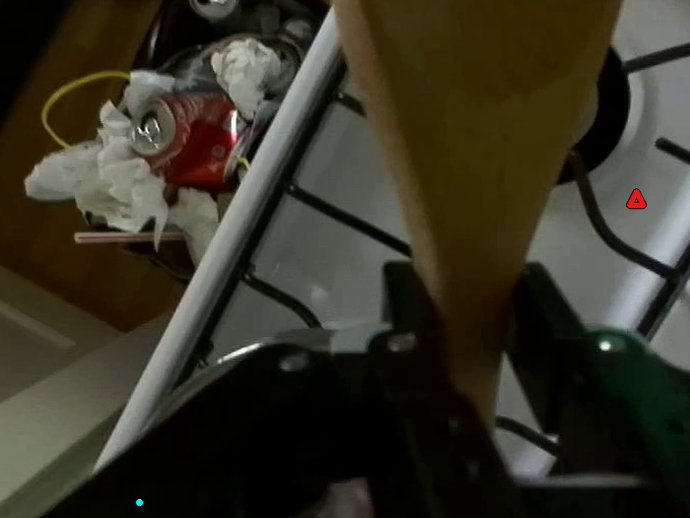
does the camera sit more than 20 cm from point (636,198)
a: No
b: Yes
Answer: b
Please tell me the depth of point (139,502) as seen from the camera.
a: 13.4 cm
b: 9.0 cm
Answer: b
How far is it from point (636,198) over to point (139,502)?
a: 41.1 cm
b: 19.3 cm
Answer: a
